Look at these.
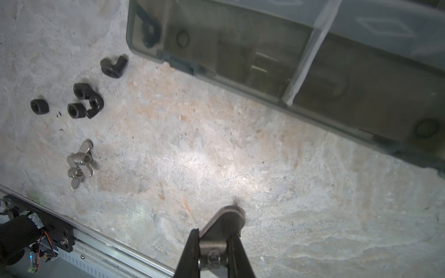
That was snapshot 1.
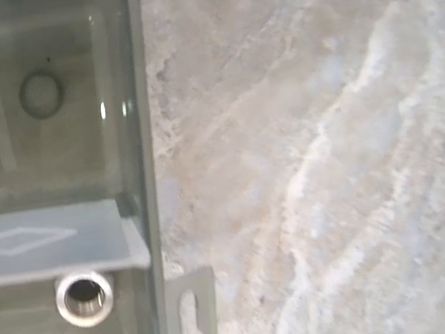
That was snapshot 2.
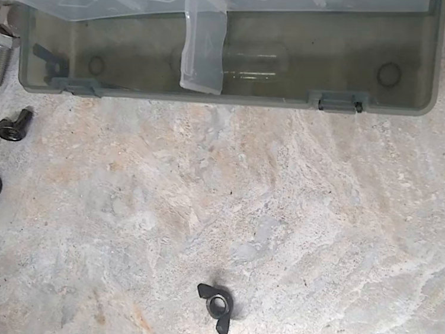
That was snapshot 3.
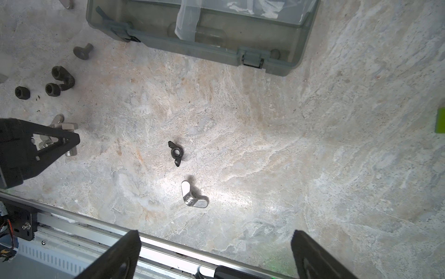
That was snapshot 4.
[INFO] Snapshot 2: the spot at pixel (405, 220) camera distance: 18.9cm
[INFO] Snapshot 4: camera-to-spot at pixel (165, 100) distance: 26.2cm
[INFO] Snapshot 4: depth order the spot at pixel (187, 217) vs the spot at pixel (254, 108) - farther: The spot at pixel (187, 217)
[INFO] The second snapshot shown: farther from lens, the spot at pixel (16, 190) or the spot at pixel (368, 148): The spot at pixel (368, 148)
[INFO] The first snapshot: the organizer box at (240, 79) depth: 16.5cm
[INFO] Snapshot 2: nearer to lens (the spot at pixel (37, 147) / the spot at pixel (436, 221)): The spot at pixel (37, 147)
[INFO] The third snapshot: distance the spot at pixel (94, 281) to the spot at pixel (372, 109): 27.3cm
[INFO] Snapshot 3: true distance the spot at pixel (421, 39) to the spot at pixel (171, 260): 24.1cm
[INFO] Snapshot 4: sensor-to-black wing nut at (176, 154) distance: 26.5cm
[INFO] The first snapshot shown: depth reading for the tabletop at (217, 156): 19.9cm
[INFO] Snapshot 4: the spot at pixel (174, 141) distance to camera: 26.6cm
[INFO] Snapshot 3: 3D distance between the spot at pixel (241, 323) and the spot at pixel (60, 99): 24.0cm
